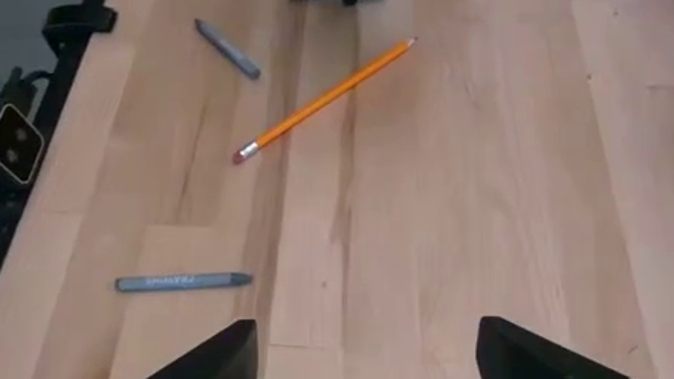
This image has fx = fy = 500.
Input: If I pad the canvas so the grey crayon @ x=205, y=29 ends up centred, which side needs the extra padding, left or right?
Output: Left
Input: From the wrist camera's view, on which side of the gripper, left or right, could another object sit while sharing the grey crayon's side?
Output: Left
